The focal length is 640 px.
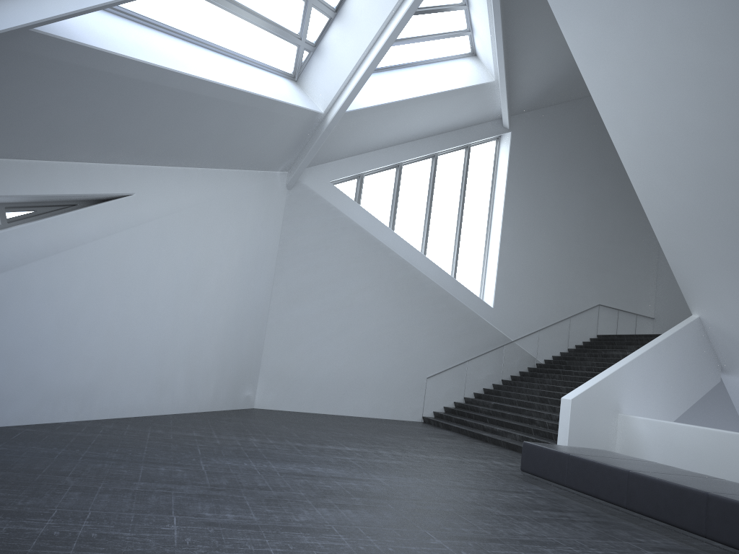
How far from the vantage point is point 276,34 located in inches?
494

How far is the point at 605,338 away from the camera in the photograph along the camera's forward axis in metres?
22.0

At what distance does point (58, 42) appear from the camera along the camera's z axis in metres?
7.24

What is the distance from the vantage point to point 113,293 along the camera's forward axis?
10080mm

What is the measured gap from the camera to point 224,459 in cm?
790

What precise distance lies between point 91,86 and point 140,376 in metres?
4.98

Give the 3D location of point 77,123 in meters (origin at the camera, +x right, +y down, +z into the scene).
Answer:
(-3.96, -2.08, 8.69)

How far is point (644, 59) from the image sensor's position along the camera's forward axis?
11.2 metres

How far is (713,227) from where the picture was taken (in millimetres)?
13046

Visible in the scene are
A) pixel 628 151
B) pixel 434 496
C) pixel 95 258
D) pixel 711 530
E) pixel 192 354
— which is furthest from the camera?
pixel 628 151

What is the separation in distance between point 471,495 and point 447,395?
11.5 meters

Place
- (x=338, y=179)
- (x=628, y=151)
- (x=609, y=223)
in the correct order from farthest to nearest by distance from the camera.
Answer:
(x=609, y=223) → (x=338, y=179) → (x=628, y=151)

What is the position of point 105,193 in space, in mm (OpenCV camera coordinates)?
(-4088, -1288, 9892)

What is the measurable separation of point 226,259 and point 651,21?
9.10 meters

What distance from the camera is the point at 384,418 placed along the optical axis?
17.8m

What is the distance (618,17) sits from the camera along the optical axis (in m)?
11.0

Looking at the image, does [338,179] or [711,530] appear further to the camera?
[338,179]

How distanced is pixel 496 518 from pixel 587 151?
19.1 m

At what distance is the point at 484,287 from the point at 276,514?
628 inches

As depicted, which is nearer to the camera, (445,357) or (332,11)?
(332,11)

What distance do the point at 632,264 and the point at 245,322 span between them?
52.8ft

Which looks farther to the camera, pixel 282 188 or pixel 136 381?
pixel 282 188

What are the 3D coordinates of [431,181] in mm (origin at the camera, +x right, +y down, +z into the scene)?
(1925, -2949, 19735)
